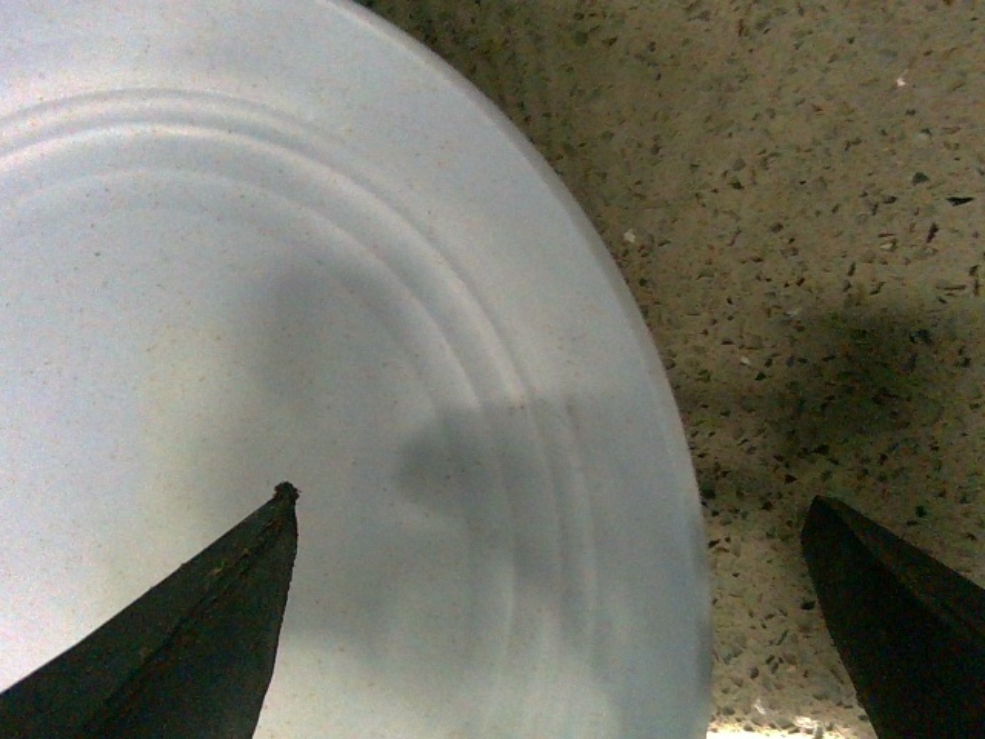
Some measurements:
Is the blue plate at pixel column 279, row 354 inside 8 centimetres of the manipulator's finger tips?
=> Yep.
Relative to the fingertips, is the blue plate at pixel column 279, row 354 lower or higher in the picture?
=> Higher.
